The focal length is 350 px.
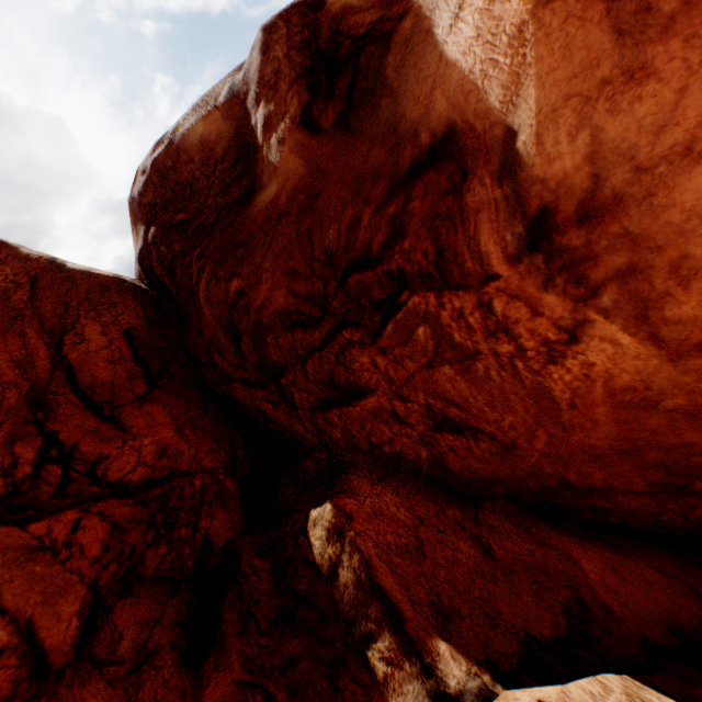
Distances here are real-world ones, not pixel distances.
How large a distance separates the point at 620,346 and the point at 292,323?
19.1ft

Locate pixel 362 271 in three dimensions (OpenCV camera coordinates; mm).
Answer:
(206, -1422, 6277)

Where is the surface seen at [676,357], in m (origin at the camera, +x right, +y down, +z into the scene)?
(4.07, 0.08, 4.39)

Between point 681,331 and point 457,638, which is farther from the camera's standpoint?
point 457,638

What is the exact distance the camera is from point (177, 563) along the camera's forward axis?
25.1ft

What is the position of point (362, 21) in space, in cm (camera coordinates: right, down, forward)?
(22, -625, 666)

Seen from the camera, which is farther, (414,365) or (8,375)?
(8,375)

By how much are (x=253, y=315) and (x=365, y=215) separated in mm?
3751

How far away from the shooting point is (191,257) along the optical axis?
32.2 ft

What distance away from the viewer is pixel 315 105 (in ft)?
22.9

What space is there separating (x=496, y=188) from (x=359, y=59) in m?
4.11

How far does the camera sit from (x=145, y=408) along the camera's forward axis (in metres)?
9.35

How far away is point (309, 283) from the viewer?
7191mm

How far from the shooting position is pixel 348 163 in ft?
22.0

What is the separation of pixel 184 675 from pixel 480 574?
5060mm

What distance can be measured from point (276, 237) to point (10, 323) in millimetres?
6627

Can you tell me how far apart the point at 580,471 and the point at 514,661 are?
307 centimetres

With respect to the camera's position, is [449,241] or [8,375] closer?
[449,241]

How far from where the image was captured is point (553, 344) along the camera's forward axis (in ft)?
16.2

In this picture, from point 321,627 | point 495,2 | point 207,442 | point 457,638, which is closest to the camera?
point 495,2

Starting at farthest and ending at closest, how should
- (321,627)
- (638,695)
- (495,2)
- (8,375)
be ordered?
(8,375)
(321,627)
(495,2)
(638,695)

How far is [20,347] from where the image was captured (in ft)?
26.3

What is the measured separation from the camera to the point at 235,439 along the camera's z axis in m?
10.7
